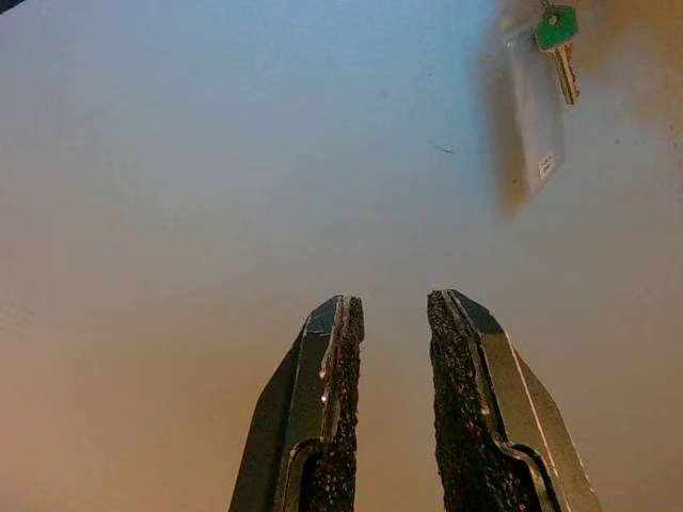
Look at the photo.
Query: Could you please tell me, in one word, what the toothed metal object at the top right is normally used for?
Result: Unlocking
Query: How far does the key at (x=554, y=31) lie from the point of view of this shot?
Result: Approximately 8.7in.
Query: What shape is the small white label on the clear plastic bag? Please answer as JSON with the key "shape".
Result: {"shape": "rectangle"}
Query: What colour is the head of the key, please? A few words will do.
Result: It is green.
